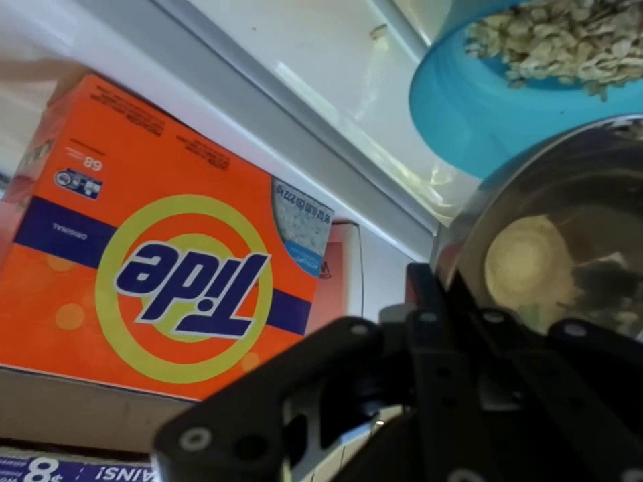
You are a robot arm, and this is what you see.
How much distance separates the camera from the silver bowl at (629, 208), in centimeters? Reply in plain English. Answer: The range from the camera to the silver bowl at (629, 208) is 17.3 cm.
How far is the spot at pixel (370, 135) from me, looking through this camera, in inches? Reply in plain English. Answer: In camera coordinates, the spot at pixel (370, 135) has a depth of 12.2 in.
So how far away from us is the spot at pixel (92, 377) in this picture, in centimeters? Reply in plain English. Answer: In this image, the depth of the spot at pixel (92, 377) is roughly 31.2 cm.
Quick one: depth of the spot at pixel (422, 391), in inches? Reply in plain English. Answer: The depth of the spot at pixel (422, 391) is 3.6 in.
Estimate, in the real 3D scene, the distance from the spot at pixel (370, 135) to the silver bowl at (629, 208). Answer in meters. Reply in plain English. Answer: The spot at pixel (370, 135) and the silver bowl at (629, 208) are 0.168 m apart.
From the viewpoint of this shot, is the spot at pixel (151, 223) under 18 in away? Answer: Yep.
